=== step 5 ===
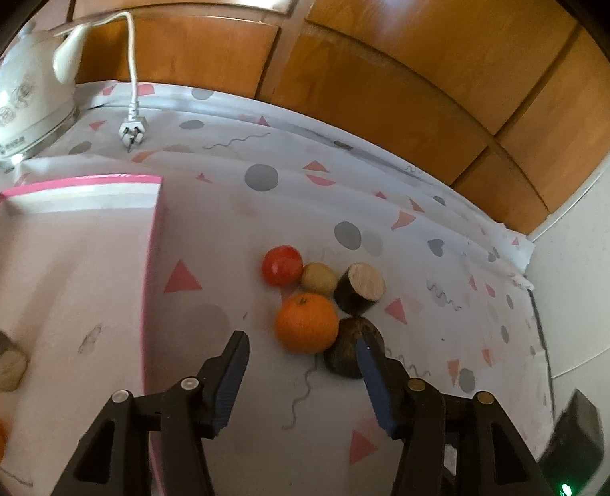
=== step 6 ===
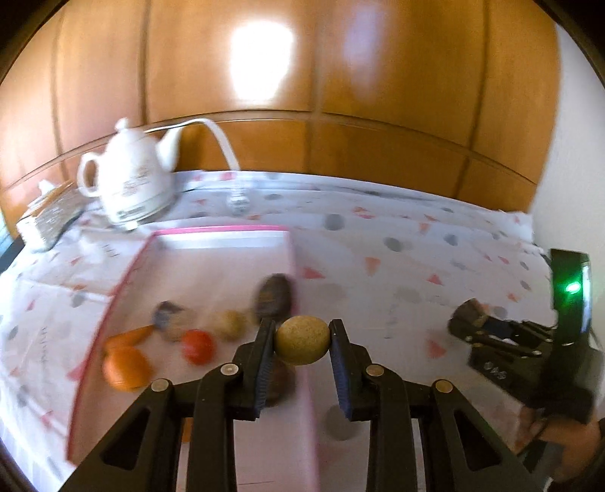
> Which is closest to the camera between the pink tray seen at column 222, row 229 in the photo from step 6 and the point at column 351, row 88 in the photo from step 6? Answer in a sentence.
Comparing the pink tray seen at column 222, row 229 in the photo from step 6 with the point at column 351, row 88 in the photo from step 6, the nearer to the camera is the pink tray seen at column 222, row 229 in the photo from step 6.
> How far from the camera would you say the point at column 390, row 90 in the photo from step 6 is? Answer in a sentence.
Seen from the camera, the point at column 390, row 90 in the photo from step 6 lies at a depth of 33.9 cm.
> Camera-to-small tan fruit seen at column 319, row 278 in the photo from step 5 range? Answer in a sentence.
The small tan fruit seen at column 319, row 278 in the photo from step 5 appears at a camera distance of 17.2 cm.
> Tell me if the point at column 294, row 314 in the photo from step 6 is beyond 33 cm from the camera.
Nope.
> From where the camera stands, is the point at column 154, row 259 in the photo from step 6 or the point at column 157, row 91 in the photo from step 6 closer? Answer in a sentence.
Measured from the camera, the closer of the point at column 154, row 259 in the photo from step 6 and the point at column 157, row 91 in the photo from step 6 is the point at column 154, row 259 in the photo from step 6.
